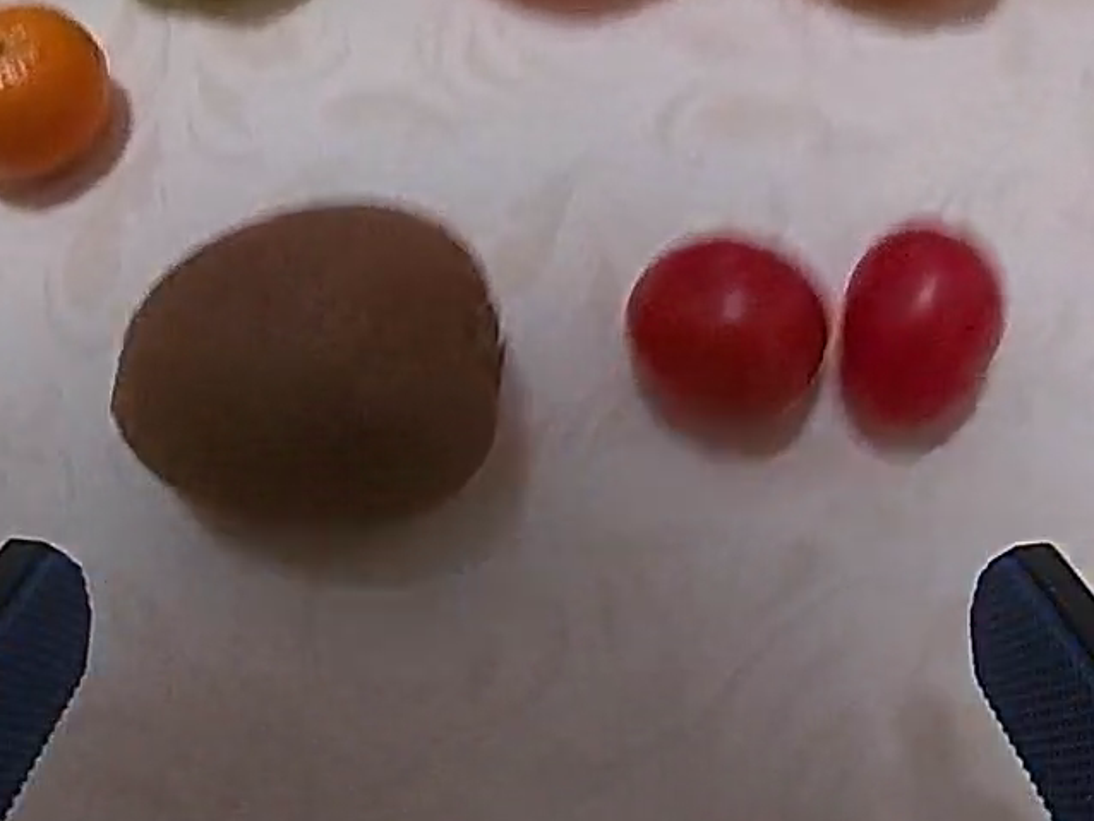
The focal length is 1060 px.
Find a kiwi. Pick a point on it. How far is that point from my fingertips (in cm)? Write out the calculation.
Where the fingertips would meet: at (531, 550), depth: about 12.9 cm
Kiwi: at (309, 360), depth: about 14.6 cm
Ahead = object depth - fingertip depth = 14.6 - 12.9 = 1.7 cm
Right of the fingertips: about -3.1 cm
Down from the fingertips: about -2.2 cm
Straight-line distance = sqrt(ahead^2 + right^2 + down^2) = sqrt(1.7^2 + (-3.1)^2 + (-2.2)^2) = 4.2 cm
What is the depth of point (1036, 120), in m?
0.206
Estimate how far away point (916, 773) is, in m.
0.144
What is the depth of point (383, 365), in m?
0.148
